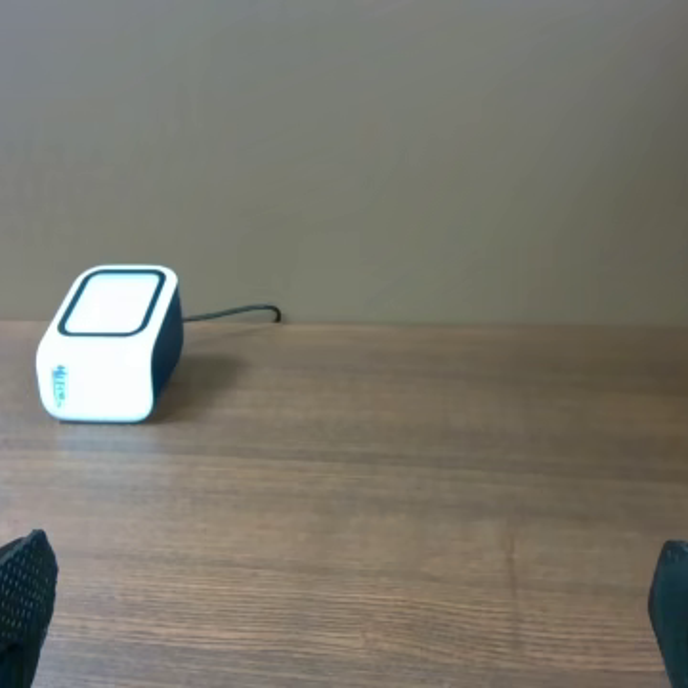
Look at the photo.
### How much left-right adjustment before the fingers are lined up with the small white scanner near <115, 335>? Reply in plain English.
The left/right displacement of the small white scanner near <115, 335> relative to the tool tip is 18.4 cm left.

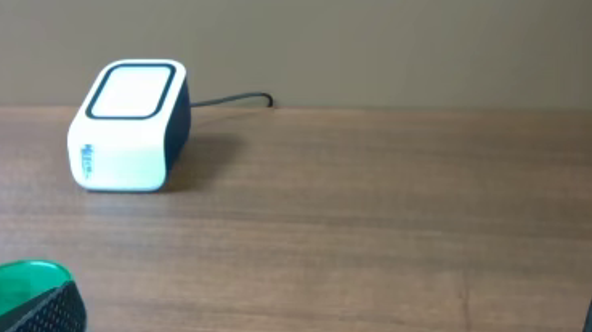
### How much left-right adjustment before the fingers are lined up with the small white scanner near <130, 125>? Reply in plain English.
The left/right displacement of the small white scanner near <130, 125> relative to the tool tip is 18.4 cm left.

